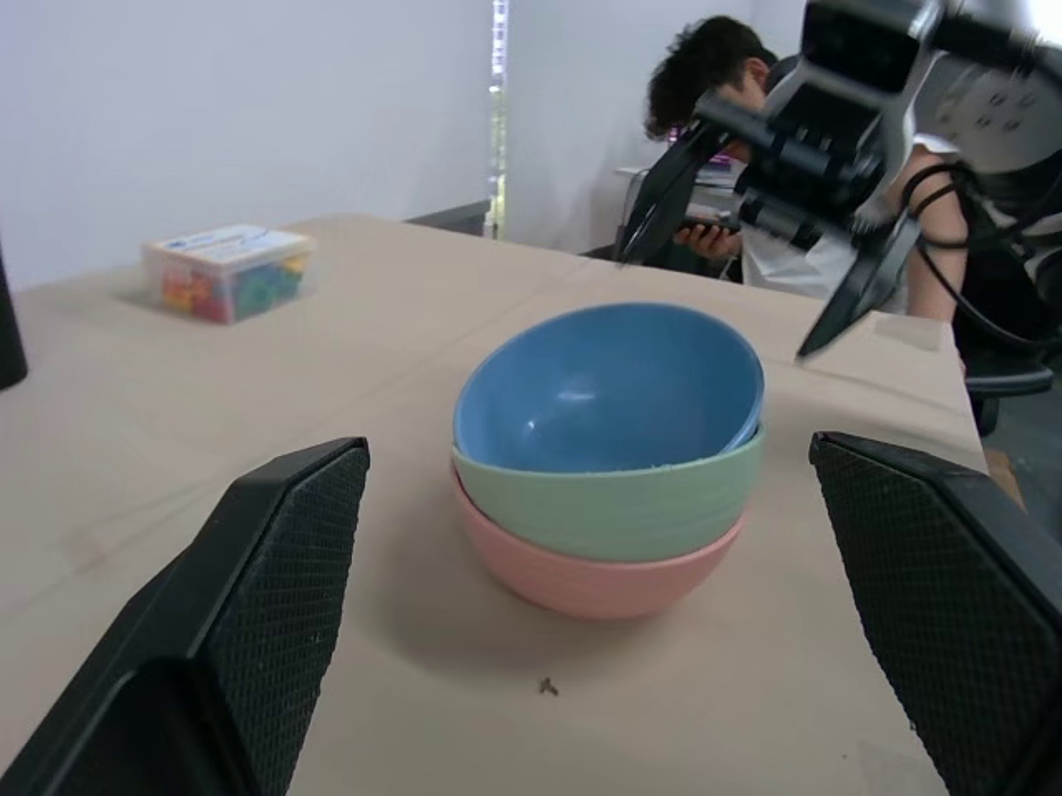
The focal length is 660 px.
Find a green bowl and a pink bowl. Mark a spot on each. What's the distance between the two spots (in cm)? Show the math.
Green bowl: pixel (604, 504), depth ≈ 22.7 cm
Pink bowl: pixel (591, 582), depth ≈ 24.7 cm
Offset in the image plane ≈ 3.3 cm
Depth offset = 24.7 − 22.7 = 2.0 cm
Straight-line distance = √(offset in the image plane² + depth offset²) = √(3.3² + 2.0²) = 3.9 cm
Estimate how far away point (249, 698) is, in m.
0.062
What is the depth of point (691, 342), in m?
0.310
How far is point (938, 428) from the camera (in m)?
0.458
